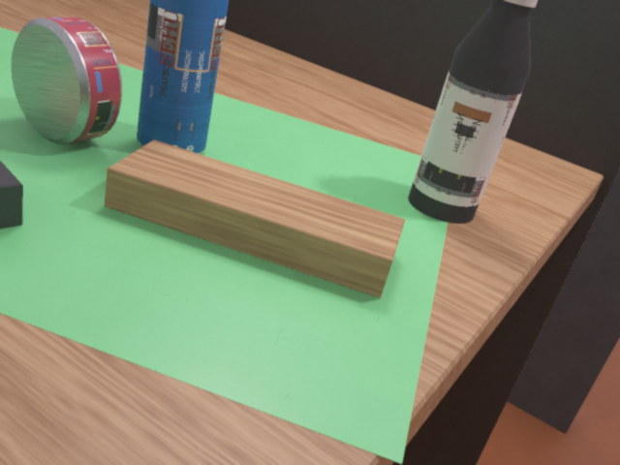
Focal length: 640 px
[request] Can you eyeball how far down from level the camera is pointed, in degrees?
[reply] 28
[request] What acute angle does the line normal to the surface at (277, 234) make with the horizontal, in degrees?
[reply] 0
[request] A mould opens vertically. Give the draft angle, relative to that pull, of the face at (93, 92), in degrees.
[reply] 9
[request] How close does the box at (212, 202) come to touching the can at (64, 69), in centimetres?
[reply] 3.7
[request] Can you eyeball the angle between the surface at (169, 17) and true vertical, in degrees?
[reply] 0
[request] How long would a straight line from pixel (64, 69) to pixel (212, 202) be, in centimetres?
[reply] 14.6
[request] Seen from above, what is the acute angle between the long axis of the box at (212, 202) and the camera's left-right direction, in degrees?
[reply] 15
